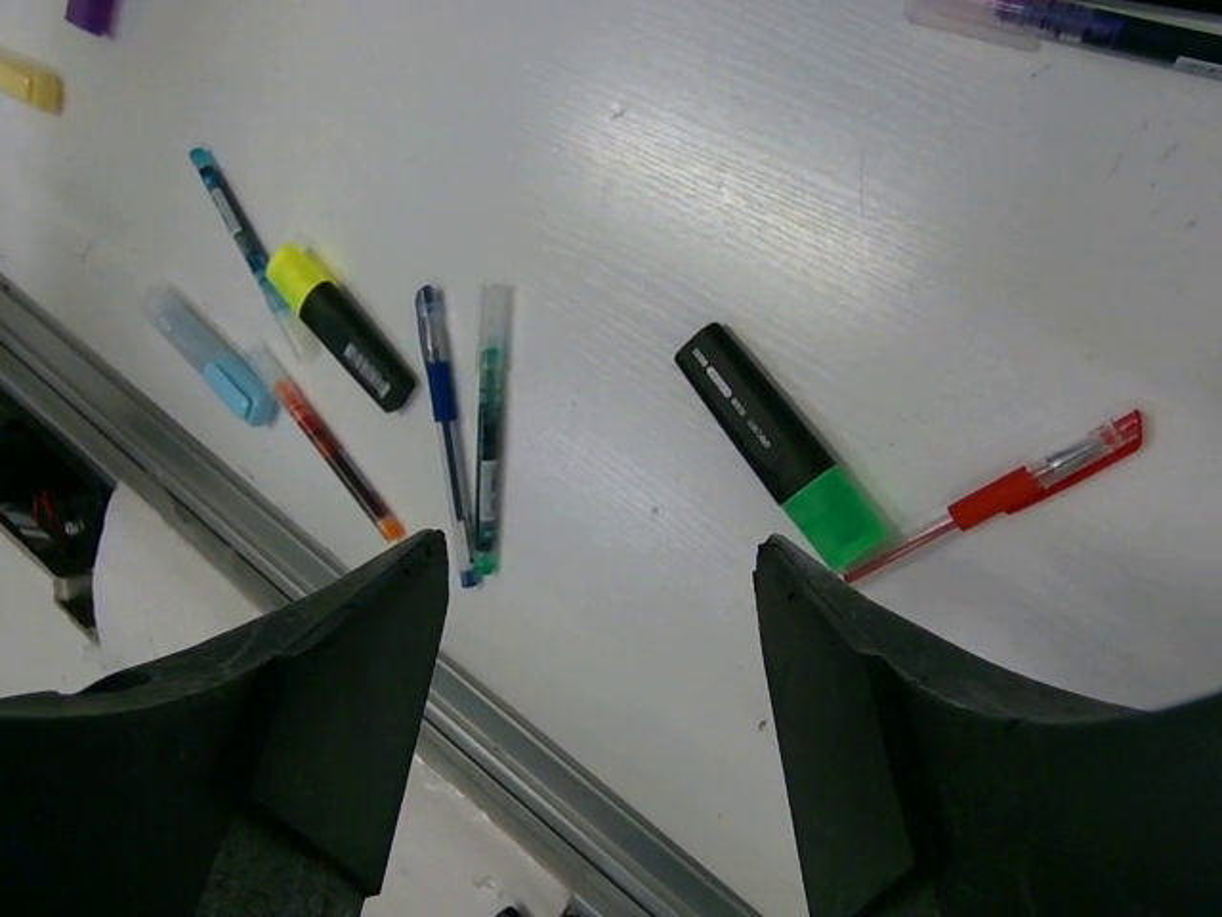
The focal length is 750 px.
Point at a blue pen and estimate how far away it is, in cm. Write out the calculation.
Position in the image: (430, 310)
Opposite edges: (426, 285), (469, 586)
Apparent size = √((469 - 426)² + (586 - 285)²) = 304 px
Physical size ≈ 14.9 cm
Depth = focal length · physical size / apparent size = 750 · 14.9 / 304 = 36.8 cm
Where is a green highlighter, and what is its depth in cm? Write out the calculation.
Position in the image: (760, 421)
Opposite edges: (693, 338), (866, 555)
Apparent size = √((866 - 693)² + (555 - 338)²) = 278 px
Physical size ≈ 10.5 cm
Depth = focal length · physical size / apparent size = 750 · 10.5 / 278 = 28.3 cm
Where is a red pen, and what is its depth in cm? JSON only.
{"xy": [1114, 440], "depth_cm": 24.0}
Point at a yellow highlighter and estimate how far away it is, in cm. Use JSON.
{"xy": [35, 86], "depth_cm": 48.0}
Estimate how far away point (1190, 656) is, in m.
0.243
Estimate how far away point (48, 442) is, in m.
0.542
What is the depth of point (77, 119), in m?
0.479
